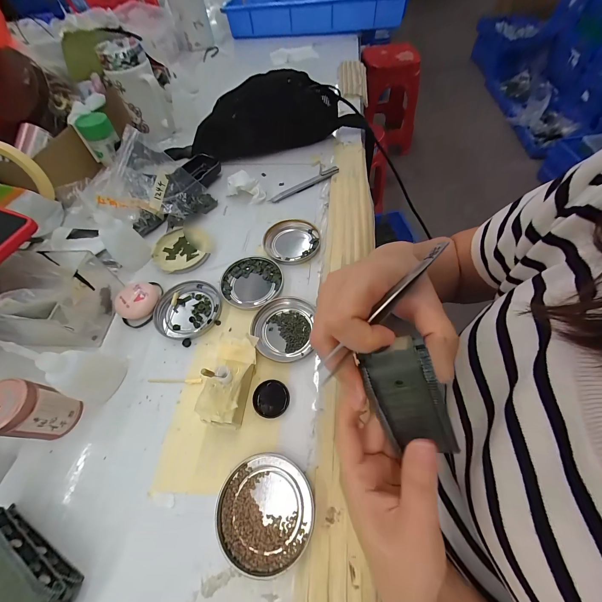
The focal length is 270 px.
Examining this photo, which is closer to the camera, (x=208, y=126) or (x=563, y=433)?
(x=563, y=433)

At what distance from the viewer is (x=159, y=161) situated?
499mm

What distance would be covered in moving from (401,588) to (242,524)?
124 millimetres

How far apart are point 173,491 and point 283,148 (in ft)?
1.775

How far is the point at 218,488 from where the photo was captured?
23.3cm

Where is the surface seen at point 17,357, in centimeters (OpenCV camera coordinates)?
(-34.1, 6.8, 32.1)

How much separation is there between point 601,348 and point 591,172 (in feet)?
0.446

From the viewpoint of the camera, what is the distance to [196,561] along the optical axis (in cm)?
21.2

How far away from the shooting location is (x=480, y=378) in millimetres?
220

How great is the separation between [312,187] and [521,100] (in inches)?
101.07

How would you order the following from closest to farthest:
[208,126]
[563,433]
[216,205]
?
[563,433]
[216,205]
[208,126]

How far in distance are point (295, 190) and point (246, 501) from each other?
1.340 ft

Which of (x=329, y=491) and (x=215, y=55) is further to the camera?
(x=215, y=55)

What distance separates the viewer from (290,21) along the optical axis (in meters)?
0.821

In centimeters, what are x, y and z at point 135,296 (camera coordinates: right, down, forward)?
(-19.6, -0.5, 31.6)

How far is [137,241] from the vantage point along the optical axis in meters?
0.357

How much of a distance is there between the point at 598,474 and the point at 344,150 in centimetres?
50.9

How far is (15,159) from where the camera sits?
369 millimetres

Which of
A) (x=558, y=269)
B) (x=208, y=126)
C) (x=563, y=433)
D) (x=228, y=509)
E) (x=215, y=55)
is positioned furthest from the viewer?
(x=215, y=55)

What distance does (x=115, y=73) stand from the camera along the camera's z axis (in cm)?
44.8

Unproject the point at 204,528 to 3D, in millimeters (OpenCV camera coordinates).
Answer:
(-80, 189, 221)

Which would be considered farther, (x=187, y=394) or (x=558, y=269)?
(x=187, y=394)

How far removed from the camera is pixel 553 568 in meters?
0.145
